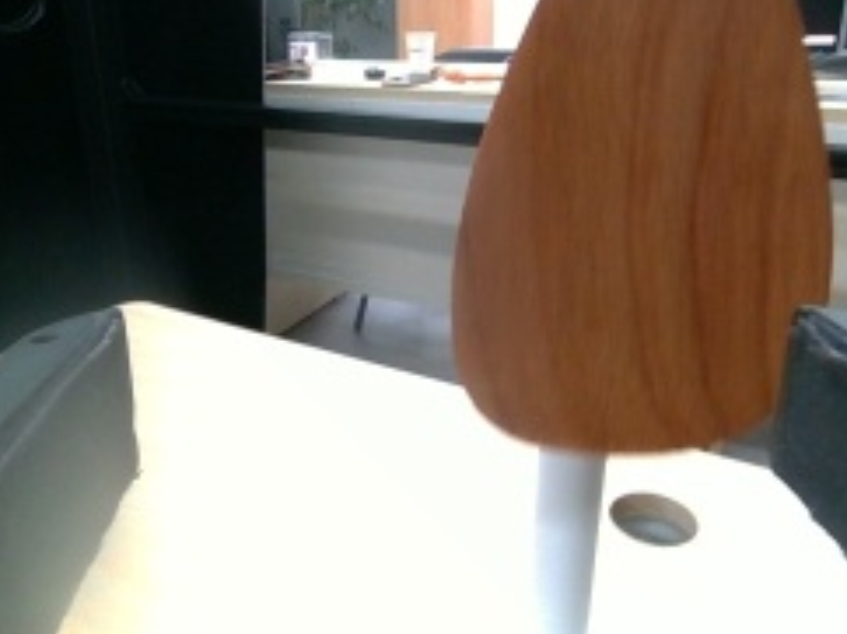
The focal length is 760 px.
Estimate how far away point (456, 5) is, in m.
4.614
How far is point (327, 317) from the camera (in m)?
2.542
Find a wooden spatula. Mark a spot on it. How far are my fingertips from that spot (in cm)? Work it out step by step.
Where the fingertips would meet: at (444, 341), depth: about 11.2 cm
Wooden spatula: at (645, 236), depth: about 15.6 cm
Forward = object depth - fingertip depth = 15.6 - 11.2 = 4.4 cm
Right of the fingertips: about 4.5 cm
Down from the fingertips: about -1.9 cm
Straight-line distance = sqrt(forward^2 + right^2 + down^2) = sqrt(4.4^2 + 4.5^2 + (-1.9)^2) = 6.6 cm
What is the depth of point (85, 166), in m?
1.757
